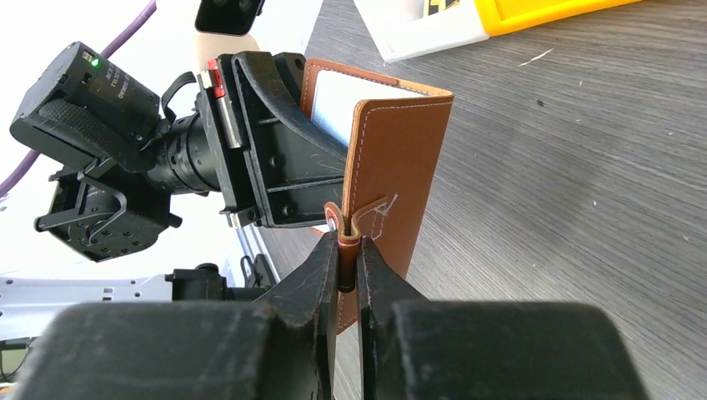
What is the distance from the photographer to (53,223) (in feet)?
0.842

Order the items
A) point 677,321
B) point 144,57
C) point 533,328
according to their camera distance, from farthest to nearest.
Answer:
point 144,57, point 677,321, point 533,328

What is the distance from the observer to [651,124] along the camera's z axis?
0.637ft

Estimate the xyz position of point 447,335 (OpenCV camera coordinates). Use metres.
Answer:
(0.008, 0.012, 0.032)

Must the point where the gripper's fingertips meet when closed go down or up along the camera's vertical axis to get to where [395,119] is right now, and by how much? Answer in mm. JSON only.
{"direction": "up", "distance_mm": 46}

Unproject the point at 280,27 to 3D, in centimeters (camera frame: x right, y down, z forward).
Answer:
(-13.1, -30.2, 62.4)

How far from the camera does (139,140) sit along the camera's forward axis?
23.3 centimetres

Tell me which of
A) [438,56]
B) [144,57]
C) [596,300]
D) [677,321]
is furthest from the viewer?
[144,57]

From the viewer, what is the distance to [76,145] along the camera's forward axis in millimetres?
217

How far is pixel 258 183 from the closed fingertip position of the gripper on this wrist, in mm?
83

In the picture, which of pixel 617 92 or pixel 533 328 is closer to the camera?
pixel 533 328

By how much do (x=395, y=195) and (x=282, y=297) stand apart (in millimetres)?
84

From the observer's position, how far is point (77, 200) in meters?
0.267

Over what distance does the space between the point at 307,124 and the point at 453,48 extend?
0.197 meters

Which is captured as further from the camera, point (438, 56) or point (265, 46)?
point (265, 46)

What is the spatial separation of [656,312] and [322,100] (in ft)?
0.672

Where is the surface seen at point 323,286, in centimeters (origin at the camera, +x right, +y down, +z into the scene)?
(-0.8, 2.1, 8.9)

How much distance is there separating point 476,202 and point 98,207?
11.09 inches

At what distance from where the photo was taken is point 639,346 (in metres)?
0.184

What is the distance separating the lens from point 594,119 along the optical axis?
218 millimetres

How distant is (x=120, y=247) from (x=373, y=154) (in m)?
0.247

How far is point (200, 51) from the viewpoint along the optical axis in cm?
20.2

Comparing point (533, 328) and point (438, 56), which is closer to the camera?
point (533, 328)

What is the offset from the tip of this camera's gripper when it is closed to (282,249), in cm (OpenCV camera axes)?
(-10.9, 5.7, 40.3)

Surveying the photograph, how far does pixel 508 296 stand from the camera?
9.68 inches

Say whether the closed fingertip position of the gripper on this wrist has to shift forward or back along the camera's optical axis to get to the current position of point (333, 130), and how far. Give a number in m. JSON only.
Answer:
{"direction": "forward", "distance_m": 0.045}

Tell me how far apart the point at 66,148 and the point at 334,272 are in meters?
0.218
